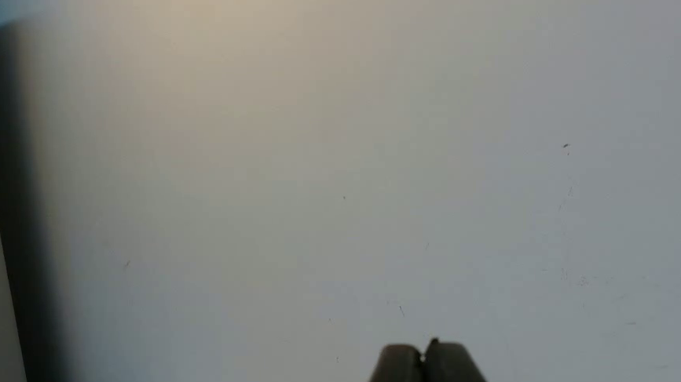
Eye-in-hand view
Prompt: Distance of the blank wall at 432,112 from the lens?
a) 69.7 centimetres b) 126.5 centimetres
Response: a) 69.7 centimetres

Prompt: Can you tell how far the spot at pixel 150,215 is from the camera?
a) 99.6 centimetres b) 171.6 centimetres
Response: a) 99.6 centimetres

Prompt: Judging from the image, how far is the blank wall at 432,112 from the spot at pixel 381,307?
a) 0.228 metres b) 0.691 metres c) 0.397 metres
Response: a) 0.228 metres

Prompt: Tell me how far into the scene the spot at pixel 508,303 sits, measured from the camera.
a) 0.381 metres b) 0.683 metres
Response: b) 0.683 metres

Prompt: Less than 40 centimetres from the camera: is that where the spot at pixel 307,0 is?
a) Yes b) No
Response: b) No

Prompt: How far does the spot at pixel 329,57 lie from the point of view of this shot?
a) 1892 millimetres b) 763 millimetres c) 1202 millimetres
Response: b) 763 millimetres

